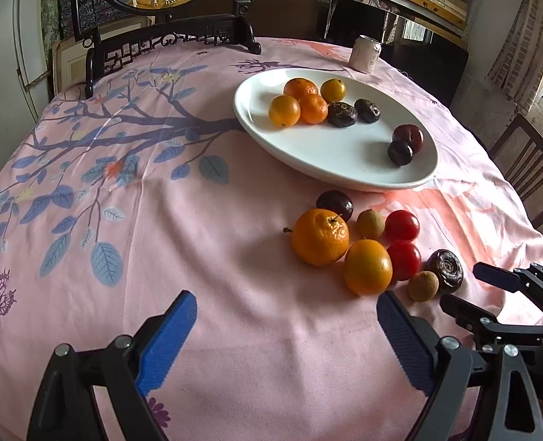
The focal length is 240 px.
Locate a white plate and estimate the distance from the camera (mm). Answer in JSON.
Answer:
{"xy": [325, 160], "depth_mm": 236}

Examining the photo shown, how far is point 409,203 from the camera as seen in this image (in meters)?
0.225

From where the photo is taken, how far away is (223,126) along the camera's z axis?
0.258m

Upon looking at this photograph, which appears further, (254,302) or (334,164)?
(334,164)

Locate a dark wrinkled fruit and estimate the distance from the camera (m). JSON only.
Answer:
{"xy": [446, 265], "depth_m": 0.163}

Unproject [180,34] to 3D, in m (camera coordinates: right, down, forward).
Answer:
(-0.206, -0.407, 0.388)

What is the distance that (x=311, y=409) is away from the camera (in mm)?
110

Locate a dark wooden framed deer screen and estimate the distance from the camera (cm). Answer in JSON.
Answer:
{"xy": [167, 34], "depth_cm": 37.1}

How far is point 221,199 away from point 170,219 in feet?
0.149

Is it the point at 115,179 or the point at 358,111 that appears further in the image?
the point at 358,111

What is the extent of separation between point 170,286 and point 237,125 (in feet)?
0.621

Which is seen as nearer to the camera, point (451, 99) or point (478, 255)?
point (478, 255)

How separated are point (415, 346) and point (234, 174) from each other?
19.2cm

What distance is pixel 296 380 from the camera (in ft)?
0.404

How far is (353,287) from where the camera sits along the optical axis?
0.150 m

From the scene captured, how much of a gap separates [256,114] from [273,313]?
213mm

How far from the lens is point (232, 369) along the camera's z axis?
12.5 cm

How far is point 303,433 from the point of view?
0.327 feet

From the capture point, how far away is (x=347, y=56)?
21.40 inches

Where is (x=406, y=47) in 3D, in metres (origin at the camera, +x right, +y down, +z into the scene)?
(1.282, -1.718, 1.652)
